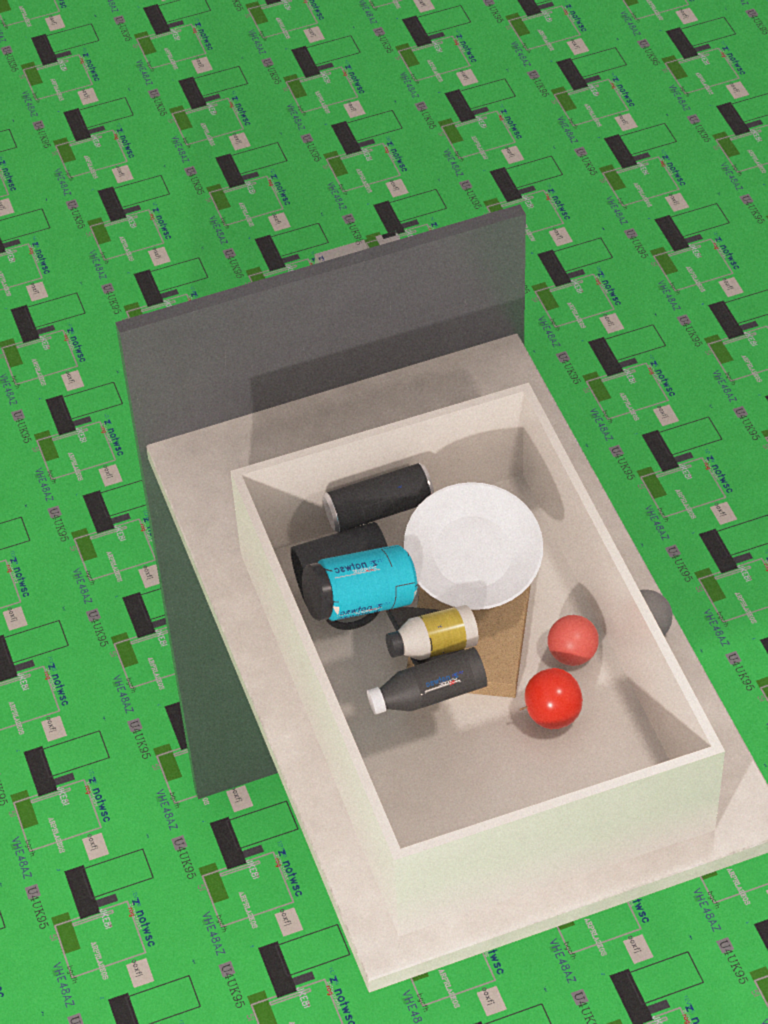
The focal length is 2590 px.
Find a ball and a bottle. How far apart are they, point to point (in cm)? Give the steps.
Ball: at (573, 640), depth ≈ 317.7 cm
Bottle: at (430, 682), depth ≈ 303.9 cm
Gap across the image ≈ 18.3 cm
Depth gap = 317.7 − 303.9 = 13.8 cm
Straight-line distance = √(gap across the image² + depth gap²) = √(18.3² + 13.8²) = 22.9 cm
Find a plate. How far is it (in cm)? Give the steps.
Pixel: (474, 545)
Edge pixels: (415, 568), (536, 521)
Span in the image = √((536 − 415)² + (568 − 521)²) = 130 px
Real span ≈ 16.1 cm
Distance from the camera = focal length × real span ÷ span in the image = 2590 × 16.1 ÷ 130 = 320.8 cm
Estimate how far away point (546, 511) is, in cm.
335.5
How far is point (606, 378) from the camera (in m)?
4.694
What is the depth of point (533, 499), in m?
3.391
